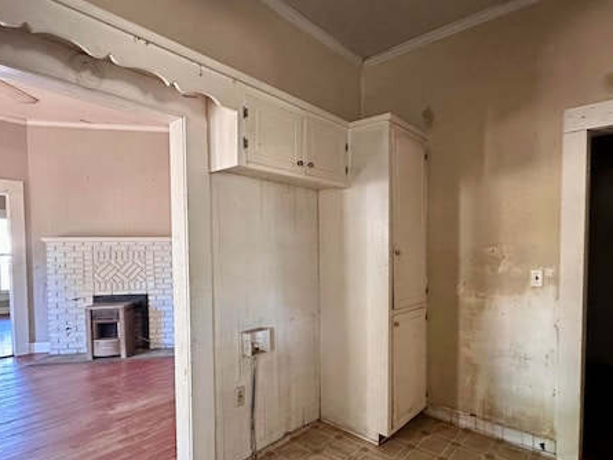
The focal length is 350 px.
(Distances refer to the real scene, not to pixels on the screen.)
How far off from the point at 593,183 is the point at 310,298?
3.15 metres

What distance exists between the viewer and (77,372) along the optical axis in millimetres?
4098

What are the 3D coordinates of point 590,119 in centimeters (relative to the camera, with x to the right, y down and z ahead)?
(171, -66, 206)

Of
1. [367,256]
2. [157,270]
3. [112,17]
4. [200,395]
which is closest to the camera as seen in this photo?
[112,17]

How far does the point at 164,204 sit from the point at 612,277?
5.64 m

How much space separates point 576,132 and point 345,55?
6.16 feet

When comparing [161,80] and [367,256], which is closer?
[161,80]

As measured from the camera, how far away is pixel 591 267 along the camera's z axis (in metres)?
3.41

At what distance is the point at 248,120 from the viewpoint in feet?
6.72

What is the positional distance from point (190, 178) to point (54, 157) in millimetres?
4378

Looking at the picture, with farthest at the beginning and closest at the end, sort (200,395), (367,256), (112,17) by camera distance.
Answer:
(367,256), (200,395), (112,17)

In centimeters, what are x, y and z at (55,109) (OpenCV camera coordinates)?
(-311, -147, 488)

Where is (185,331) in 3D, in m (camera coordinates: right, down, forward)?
(-0.67, 0.58, 1.98)

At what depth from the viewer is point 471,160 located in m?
2.57

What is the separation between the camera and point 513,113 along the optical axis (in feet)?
7.88

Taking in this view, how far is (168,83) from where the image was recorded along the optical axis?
1764mm

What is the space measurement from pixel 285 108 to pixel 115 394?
3.11 meters

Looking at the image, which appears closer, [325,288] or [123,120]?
[325,288]

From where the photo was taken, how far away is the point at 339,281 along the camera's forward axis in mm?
2593

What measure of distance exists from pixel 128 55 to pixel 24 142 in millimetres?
4738

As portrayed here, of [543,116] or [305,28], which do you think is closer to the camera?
[543,116]

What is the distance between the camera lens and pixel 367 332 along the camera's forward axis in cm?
240

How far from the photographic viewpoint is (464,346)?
2515mm
